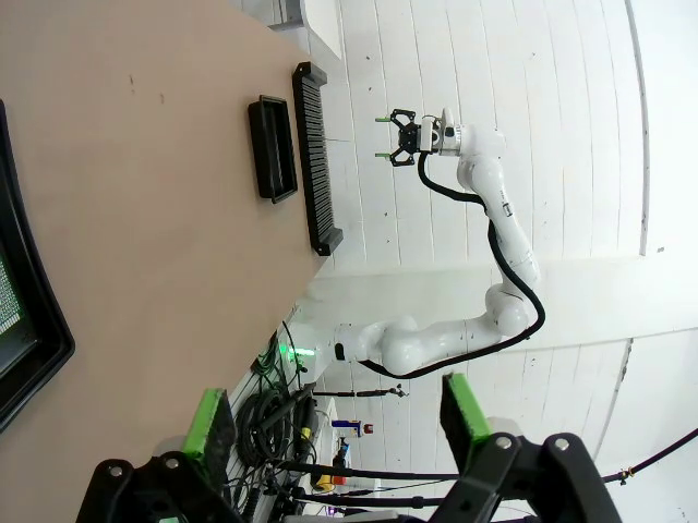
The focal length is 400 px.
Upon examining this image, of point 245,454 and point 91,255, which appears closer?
point 91,255

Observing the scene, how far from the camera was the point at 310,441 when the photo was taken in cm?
113.0

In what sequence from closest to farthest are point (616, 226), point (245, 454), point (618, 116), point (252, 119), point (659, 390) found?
point (252, 119) < point (245, 454) < point (618, 116) < point (616, 226) < point (659, 390)

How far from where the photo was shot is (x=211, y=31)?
476mm

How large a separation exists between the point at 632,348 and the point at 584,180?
1.137 metres

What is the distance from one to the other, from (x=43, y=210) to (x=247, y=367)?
0.412 m

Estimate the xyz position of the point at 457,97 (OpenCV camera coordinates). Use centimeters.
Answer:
(58.3, -89.3, 190.2)

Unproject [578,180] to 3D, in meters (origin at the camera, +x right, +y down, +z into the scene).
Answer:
(1.266, -0.471, 1.869)

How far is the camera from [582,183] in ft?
6.129

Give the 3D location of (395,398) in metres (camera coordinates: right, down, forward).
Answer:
(0.317, 0.872, 2.494)

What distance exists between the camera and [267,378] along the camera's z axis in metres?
0.980

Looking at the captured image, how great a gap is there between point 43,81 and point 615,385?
2.930m

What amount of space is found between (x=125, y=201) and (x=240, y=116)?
313mm

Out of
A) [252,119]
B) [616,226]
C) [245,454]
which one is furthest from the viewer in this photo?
[616,226]

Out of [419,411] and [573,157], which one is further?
[419,411]

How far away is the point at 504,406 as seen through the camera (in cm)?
231.9

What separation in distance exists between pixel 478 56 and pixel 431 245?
1.081m

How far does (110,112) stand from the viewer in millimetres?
306

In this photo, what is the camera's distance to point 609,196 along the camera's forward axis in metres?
1.847

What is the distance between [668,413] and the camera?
209.1 centimetres

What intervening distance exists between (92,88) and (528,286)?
3.208 feet

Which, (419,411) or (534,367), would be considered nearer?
(534,367)

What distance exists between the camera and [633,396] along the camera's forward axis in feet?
6.940
